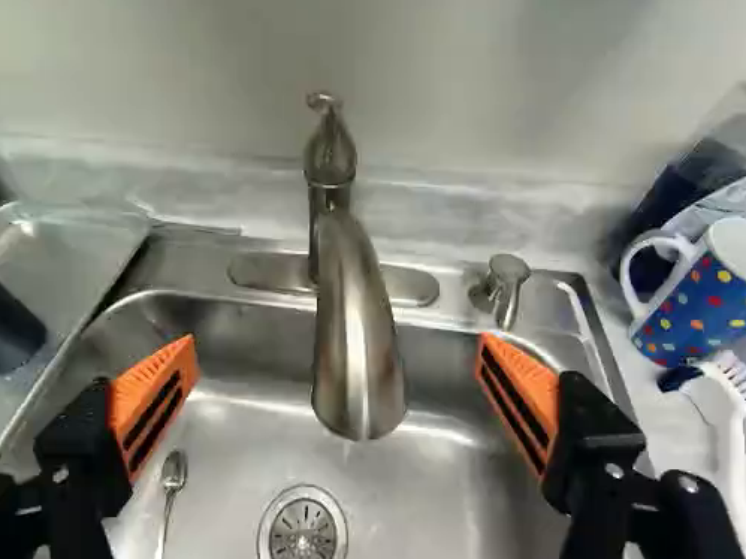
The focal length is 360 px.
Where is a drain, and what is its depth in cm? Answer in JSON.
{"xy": [302, 540], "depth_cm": 45.3}
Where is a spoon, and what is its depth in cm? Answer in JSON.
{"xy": [168, 516], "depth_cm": 46.1}
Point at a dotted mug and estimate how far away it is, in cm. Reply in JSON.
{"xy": [719, 289], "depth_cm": 28.4}
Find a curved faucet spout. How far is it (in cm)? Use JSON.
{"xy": [358, 338], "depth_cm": 17.8}
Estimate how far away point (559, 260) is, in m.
0.462
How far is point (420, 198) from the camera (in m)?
0.435
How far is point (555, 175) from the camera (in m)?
0.415
